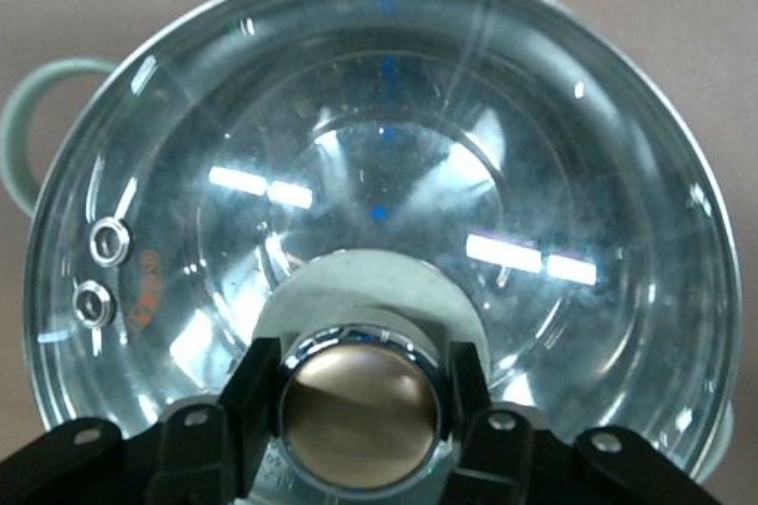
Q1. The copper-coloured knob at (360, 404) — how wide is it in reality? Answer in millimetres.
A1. Approximately 39 millimetres.

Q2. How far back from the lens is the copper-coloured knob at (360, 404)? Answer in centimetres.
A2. Approximately 14.1 centimetres.

